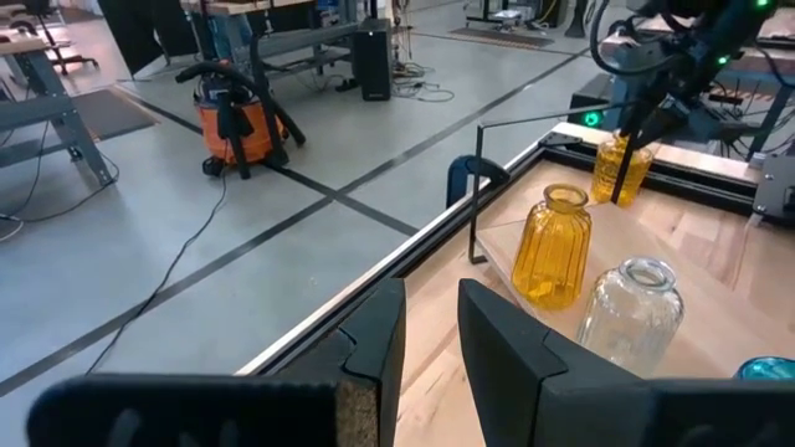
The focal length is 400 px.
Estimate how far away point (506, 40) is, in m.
5.109
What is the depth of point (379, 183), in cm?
238.0
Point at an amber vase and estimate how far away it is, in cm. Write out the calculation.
Position in the image: (548, 273)
Endpoints: (541, 308), (563, 183)
Size in pixels = sqrt((563 - 541)^2 + (308 - 183)^2) = 127 px
Real size ≈ 12.0 cm
Depth = focal length * real size / size in pixels = 400 * 12.0 / 127 = 37.8 cm
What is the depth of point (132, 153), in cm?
282.8
